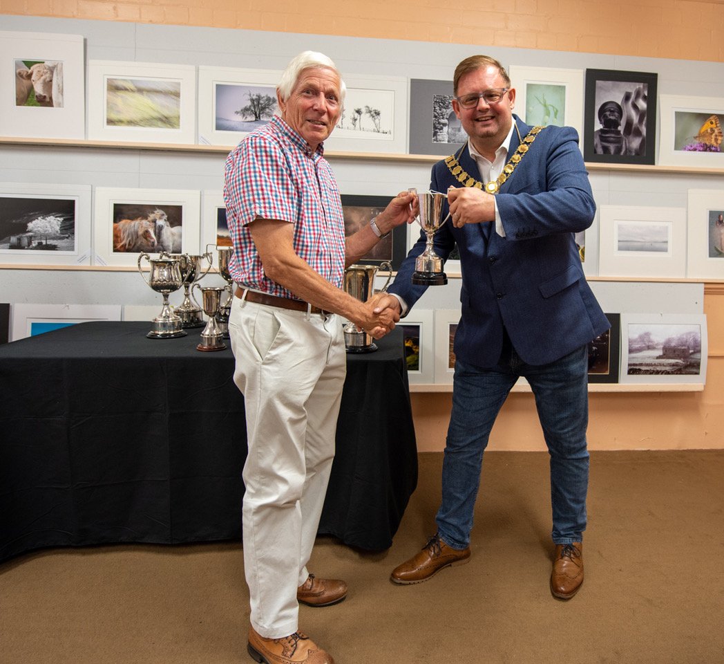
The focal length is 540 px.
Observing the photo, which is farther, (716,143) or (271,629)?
(716,143)

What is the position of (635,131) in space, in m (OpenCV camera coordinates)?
(1.81, -1.33, 3.57)

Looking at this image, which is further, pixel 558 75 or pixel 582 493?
pixel 558 75

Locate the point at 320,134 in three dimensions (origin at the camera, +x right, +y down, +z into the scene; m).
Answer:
(-0.13, -0.62, 1.69)

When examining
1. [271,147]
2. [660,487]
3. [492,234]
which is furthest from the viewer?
[660,487]

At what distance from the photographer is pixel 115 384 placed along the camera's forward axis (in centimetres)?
224

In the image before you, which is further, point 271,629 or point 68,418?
point 68,418

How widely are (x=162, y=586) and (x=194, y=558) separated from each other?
210 millimetres

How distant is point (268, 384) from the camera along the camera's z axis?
1.63 m

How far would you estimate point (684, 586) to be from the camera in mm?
2191

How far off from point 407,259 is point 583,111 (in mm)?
2075

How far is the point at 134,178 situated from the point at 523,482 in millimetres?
3036

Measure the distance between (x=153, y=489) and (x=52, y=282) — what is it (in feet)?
5.78

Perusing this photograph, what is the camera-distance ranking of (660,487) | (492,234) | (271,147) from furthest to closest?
(660,487), (492,234), (271,147)

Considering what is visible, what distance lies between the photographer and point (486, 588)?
2178 mm

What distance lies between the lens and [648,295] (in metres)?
3.68

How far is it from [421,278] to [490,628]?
4.23 ft

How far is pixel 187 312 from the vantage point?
2.99 m

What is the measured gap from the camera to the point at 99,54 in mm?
3268

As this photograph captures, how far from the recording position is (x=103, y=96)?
327cm

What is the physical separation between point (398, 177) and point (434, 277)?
169cm

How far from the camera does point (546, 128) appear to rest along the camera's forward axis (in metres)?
2.04

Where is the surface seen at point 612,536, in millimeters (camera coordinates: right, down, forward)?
(1203, 981, 2590)
